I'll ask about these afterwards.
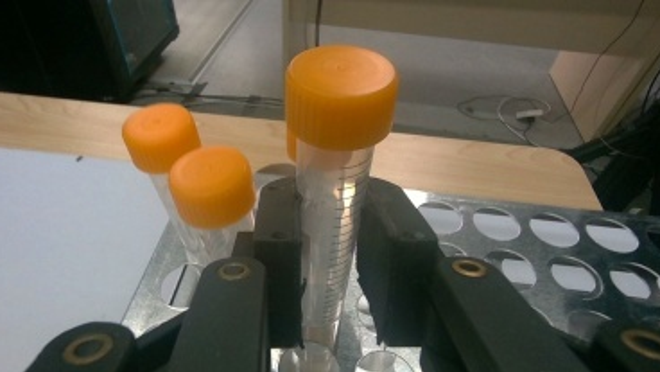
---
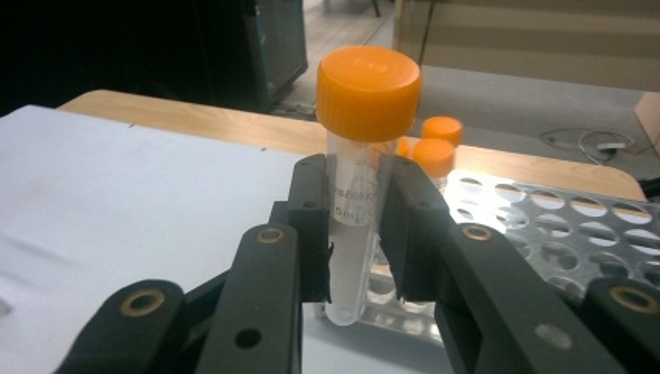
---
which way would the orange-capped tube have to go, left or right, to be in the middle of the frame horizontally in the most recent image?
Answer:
Left
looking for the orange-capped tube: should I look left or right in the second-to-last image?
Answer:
Left
